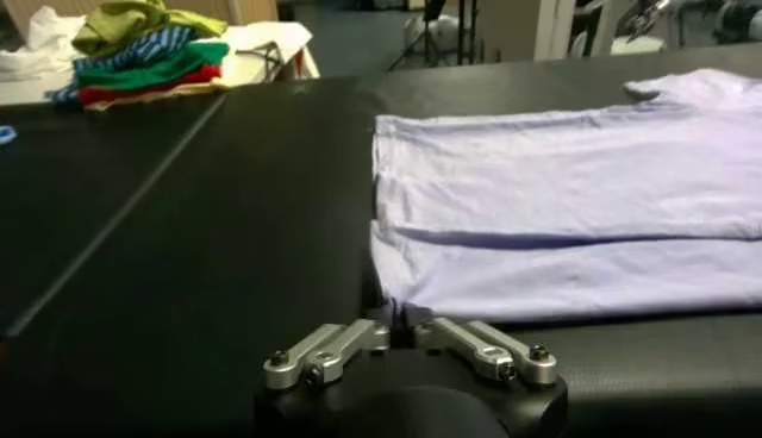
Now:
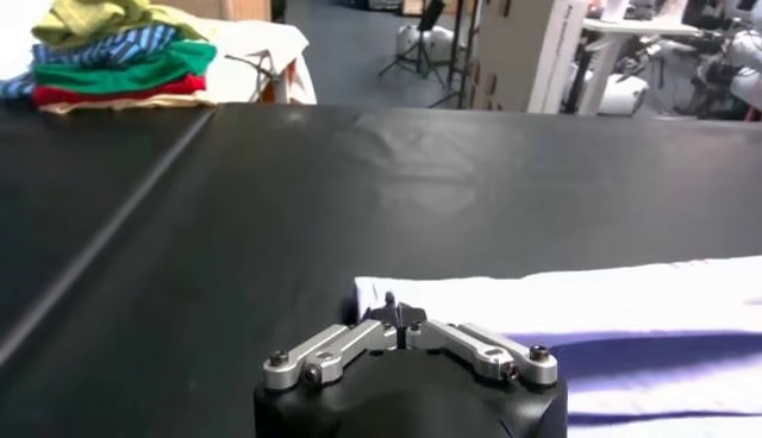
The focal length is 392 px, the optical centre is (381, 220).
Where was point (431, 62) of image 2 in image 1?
[439, 51]
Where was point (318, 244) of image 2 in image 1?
[322, 177]
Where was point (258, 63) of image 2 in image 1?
[266, 53]
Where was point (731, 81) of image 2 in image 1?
[749, 24]
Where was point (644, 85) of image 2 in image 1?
[660, 44]
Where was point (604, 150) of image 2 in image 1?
[586, 85]
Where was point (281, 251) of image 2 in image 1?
[291, 185]
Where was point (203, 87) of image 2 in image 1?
[217, 75]
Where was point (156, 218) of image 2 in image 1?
[187, 173]
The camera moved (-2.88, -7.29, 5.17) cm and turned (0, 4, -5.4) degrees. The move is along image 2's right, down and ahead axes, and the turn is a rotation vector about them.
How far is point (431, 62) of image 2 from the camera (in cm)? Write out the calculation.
Match in image 1: (439, 51)
Lens distortion: small
With the camera's turn undone = (439, 51) rotated by (0, -4, 5.4) degrees = (427, 57)
Disparity in y = 57 - 62 = -5 px, too small to triangulate
Estimated depth ≈ 343.1 cm
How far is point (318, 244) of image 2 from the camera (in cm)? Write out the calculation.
Match in image 1: (322, 177)
Lens distortion: small
With the camera's turn undone = (322, 177) rotated by (0, -4, 5.4) degrees = (298, 170)
Disparity in y = 170 - 244 = -74 px
Pixels from centre = 170 - 220 = -50 px
Depth = (focal length · move down - pixels from centre · move ahead) / disparity = (392 · (-7.29) - (-50) · 5.17) / (-74) = (-2857.68 - (-258.5)) / (-74) = -2599.18 / (-74) = 35.1 cm
